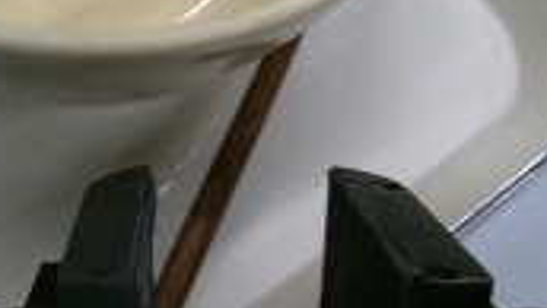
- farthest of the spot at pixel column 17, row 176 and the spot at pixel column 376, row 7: the spot at pixel column 376, row 7
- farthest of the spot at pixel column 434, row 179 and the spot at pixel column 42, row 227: the spot at pixel column 434, row 179
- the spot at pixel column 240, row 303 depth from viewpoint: 14 centimetres
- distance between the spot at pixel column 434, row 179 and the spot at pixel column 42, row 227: 9 centimetres
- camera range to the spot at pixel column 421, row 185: 16 centimetres
